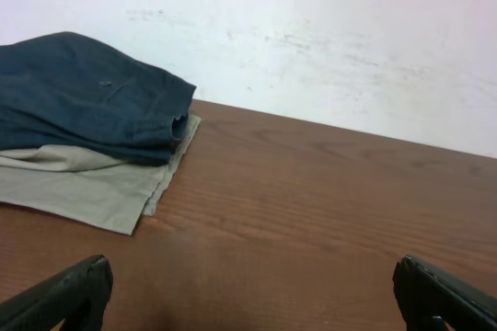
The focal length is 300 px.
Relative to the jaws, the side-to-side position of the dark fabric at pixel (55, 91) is 22.1 cm left.
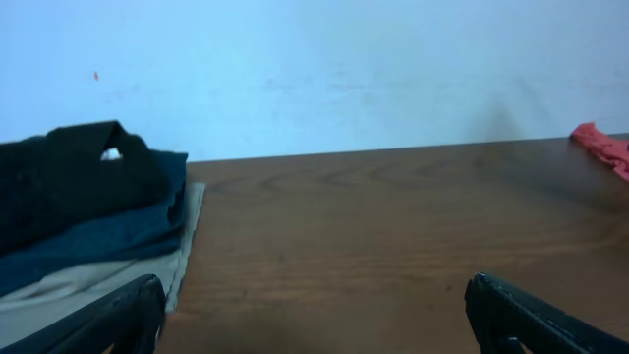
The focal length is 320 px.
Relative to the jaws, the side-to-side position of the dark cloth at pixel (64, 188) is 28.2 cm left.
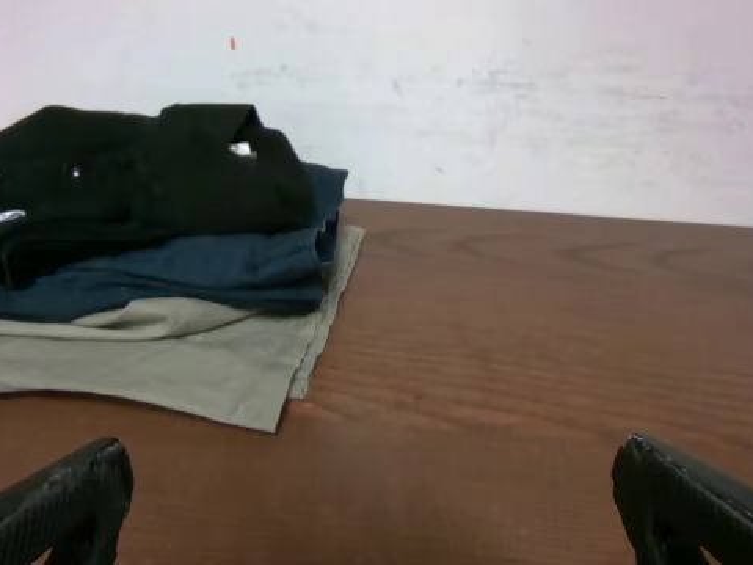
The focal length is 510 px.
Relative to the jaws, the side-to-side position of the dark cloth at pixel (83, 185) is 19.9 cm left.
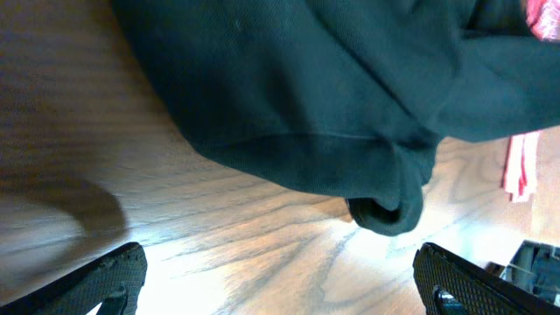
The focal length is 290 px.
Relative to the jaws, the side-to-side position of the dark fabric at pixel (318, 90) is 2.0 cm right.
